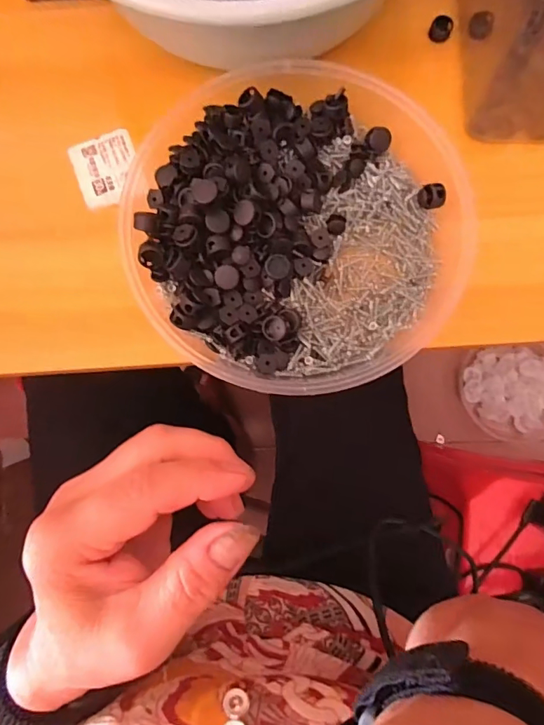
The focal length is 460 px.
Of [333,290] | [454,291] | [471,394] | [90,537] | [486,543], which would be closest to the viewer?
[90,537]

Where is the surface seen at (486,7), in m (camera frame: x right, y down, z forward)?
(0.166, -0.275, 0.355)

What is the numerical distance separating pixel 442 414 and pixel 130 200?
2.290 ft

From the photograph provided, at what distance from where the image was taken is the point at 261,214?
1.001 ft

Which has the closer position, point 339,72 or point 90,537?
point 90,537

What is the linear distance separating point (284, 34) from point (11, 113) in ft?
0.790

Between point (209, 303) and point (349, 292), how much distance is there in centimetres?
9.9

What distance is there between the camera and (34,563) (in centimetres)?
16.5

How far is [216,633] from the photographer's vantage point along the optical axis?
11.17 inches

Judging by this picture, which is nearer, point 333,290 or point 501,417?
point 333,290

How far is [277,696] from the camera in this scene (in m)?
0.213

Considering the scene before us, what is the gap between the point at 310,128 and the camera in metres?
0.328

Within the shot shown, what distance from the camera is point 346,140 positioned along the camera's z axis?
0.332m

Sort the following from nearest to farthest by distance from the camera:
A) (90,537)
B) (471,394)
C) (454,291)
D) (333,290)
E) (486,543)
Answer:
(90,537) → (454,291) → (333,290) → (486,543) → (471,394)

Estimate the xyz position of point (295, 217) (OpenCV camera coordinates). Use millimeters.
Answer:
(17, -102, 324)

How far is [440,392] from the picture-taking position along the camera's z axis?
830mm

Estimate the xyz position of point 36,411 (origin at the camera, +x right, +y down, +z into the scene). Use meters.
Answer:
(-0.230, 0.048, 0.447)

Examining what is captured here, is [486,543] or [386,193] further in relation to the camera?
[486,543]

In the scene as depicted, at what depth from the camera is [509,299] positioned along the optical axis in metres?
0.358

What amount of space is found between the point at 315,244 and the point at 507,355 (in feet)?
2.026

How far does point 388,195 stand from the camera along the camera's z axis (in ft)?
1.069

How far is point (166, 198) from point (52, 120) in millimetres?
192

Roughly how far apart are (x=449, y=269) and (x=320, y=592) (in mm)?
236
